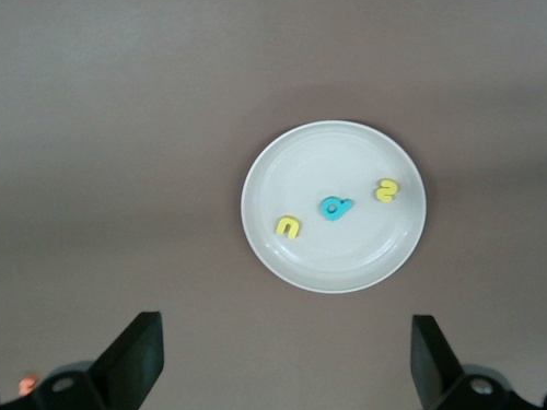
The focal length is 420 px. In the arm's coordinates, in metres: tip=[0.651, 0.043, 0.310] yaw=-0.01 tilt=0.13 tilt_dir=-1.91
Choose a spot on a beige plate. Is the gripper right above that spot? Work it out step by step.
Beige plate: at (294, 157)
Spot straight below the gripper: (318, 157)
Offset right in the image: about -0.026 m
Offset up in the image: about -0.001 m
Image right, in the arm's axes = (cos(yaw), sin(yaw)) = (cos(-0.01), sin(-0.01)) = (1.000, -0.010)
Image up, in the arm's axes = (-sin(yaw), cos(yaw)) = (0.010, 1.000)
Move = offset right * image right + offset up * image up = -0.026 * (1.000, -0.010) + (-0.001) * (0.010, 1.000) = (-0.026, -0.001) m
Target = tip + move = (0.651, 0.043) + (-0.026, -0.001) = (0.625, 0.042) m
Length of the move = sqrt((-0.026)^2 + (-0.001)^2) = 0.026 m
Lined up (within 0.02 m)? 0.026 >= 0.02, so no
